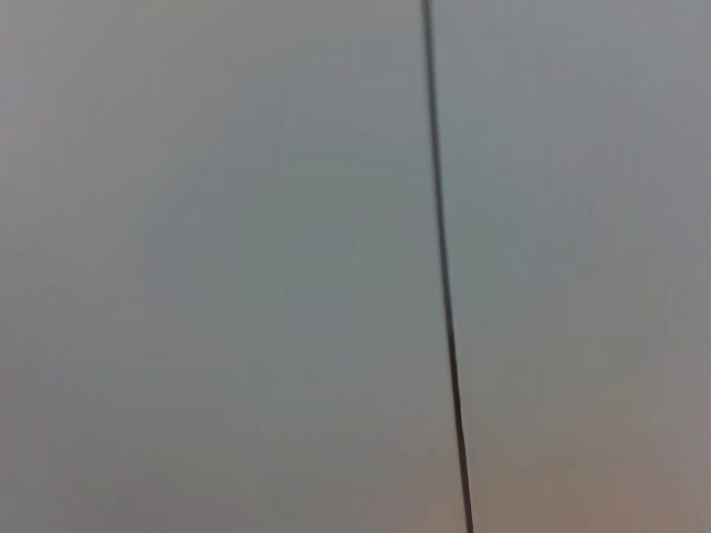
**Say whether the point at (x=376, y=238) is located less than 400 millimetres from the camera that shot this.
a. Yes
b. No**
a. Yes

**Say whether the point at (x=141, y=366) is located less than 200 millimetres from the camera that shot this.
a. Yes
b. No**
b. No

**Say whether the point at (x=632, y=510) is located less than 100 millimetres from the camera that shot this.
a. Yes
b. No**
b. No

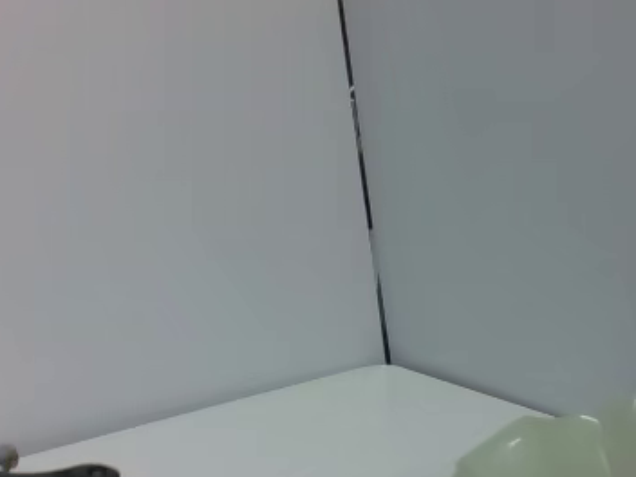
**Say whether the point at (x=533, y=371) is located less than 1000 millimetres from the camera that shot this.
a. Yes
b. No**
a. Yes

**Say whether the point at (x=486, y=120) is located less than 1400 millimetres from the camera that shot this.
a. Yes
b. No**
a. Yes

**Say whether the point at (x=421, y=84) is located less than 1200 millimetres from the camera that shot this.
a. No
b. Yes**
b. Yes

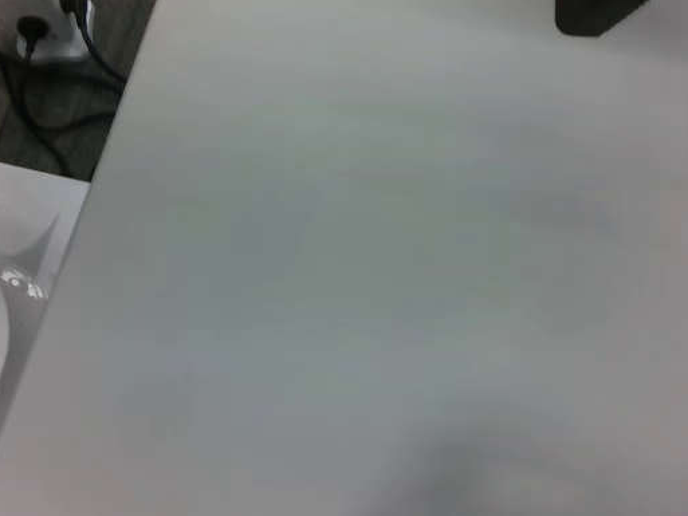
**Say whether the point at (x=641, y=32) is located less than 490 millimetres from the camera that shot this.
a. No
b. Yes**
b. Yes

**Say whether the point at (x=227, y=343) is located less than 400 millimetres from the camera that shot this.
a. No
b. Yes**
b. Yes

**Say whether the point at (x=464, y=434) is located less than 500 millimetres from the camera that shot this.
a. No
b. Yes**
b. Yes

